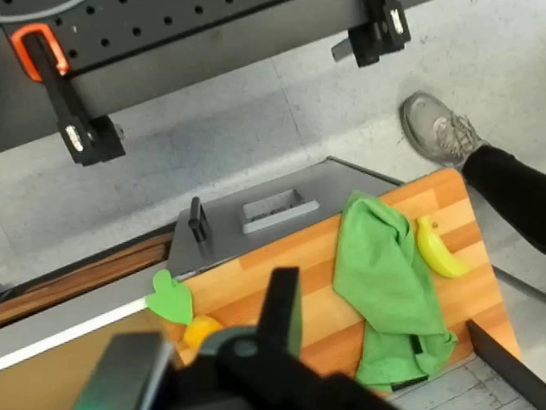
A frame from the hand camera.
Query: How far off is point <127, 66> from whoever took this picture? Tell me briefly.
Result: Somewhere near 52.7 cm.
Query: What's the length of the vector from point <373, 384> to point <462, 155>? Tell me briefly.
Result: Estimated: 61.0 cm.
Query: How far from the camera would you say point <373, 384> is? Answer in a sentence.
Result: I'd estimate 72.9 cm.
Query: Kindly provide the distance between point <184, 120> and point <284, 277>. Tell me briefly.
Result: About 114.3 cm apart.
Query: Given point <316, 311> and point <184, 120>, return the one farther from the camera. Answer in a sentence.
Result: Point <184, 120> sits farther back.
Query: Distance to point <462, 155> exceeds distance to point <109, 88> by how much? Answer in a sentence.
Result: Point <462, 155> is 64.1 cm farther back.
